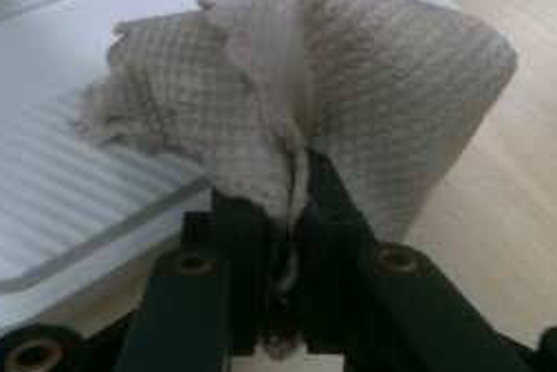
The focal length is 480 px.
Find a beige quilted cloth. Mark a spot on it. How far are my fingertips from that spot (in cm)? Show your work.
Where the fingertips would meet: at (261, 182), depth ≈ 11.2 cm
Beige quilted cloth: at (329, 67), depth ≈ 8.3 cm
Ahead = object depth - fingertip depth = 8.3 - 11.2 = -2.9 cm
Right of the fingertips ≈ 0.9 cm
Down from the fingertips ≈ -2.2 cm
Total distance = sqrt(ahead^2 + right^2 + down^2) = sqrt((-2.9)^2 + 0.9^2 + (-2.2)^2) = 3.7 cm
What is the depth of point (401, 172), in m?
0.090
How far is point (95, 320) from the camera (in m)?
0.097
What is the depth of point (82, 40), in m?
0.135
